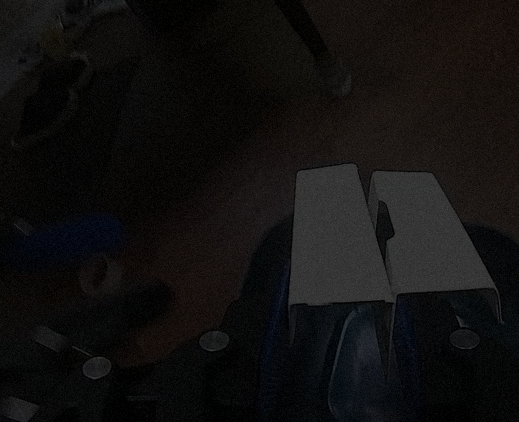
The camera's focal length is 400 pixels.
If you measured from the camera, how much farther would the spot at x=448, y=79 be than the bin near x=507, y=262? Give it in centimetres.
approximately 37.8 cm

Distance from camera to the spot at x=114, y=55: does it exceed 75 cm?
yes

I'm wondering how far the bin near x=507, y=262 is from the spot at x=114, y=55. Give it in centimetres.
approximately 116.9 cm

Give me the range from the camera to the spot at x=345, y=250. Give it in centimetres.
approximately 11.7 cm

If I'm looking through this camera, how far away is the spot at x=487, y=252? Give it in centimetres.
approximately 27.3 cm

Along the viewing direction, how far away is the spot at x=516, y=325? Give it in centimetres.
approximately 26.6 cm

